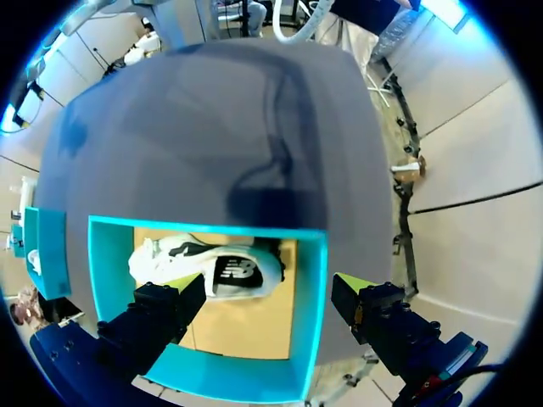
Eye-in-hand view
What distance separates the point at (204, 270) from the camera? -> Roughly 21.9 centimetres.
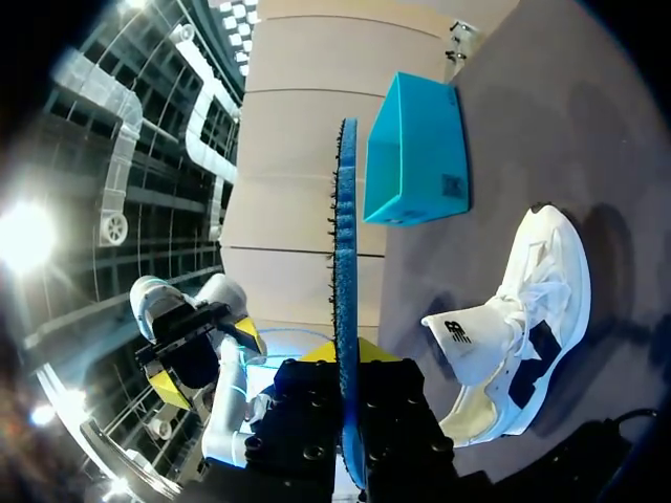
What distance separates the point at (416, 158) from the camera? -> Roughly 34.1 centimetres.
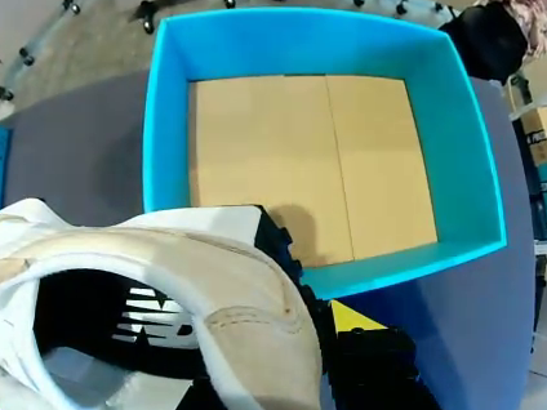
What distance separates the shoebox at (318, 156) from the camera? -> Roughly 36.6 centimetres.
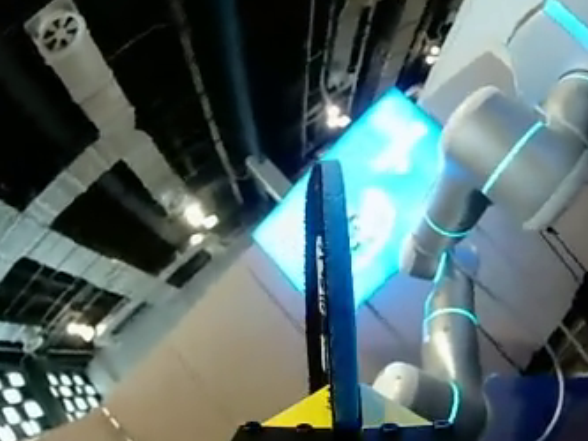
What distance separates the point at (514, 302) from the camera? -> Roughly 205.0 centimetres.
